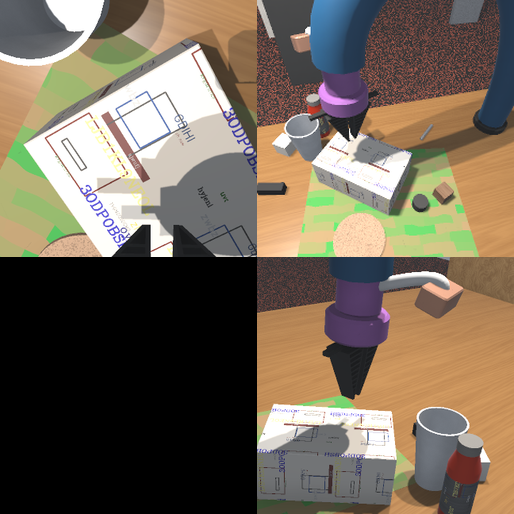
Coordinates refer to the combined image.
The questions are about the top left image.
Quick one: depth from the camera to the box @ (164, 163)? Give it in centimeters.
20.4 cm.

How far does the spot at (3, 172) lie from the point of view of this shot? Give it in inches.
11.8 in.

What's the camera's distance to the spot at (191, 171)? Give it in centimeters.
20.4 cm.

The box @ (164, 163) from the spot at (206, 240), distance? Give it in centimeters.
5.7 cm.

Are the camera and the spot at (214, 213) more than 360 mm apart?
No.

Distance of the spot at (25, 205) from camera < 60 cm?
Yes.

